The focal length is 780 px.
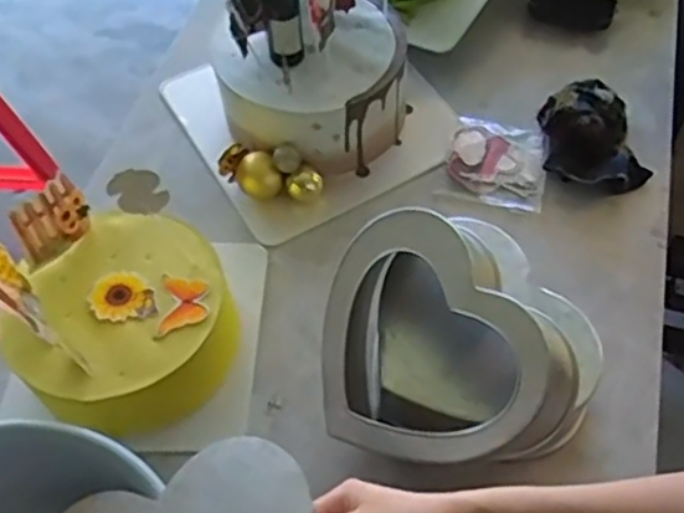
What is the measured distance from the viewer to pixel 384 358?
0.63m

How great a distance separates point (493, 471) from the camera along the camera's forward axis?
66.5 cm

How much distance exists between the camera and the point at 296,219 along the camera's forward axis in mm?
809

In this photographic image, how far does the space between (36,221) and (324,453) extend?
0.30 metres

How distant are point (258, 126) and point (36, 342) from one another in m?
0.29

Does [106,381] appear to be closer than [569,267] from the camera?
Yes

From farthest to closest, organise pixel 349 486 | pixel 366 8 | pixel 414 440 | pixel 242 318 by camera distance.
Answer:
pixel 366 8, pixel 242 318, pixel 414 440, pixel 349 486

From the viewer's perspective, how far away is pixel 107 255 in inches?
27.56

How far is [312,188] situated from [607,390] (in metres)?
0.35

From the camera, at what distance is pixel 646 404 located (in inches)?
27.03

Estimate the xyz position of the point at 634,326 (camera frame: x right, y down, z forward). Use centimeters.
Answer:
(28.8, 6.9, 74.2)

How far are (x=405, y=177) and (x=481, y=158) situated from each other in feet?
0.28

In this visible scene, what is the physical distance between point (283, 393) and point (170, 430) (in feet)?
0.32

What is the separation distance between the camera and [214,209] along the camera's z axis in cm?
82.9

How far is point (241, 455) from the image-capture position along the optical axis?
537 millimetres

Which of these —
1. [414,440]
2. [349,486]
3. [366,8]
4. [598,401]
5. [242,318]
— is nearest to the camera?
[349,486]

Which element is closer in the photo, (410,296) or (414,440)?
(414,440)

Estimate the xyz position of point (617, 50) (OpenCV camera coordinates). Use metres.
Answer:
(0.339, -0.254, 0.922)

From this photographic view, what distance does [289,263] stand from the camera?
30.58 inches

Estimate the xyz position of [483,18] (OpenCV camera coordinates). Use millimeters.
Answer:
(174, -293, 938)

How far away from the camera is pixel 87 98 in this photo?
188.1cm

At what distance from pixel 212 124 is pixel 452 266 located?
15.41 inches
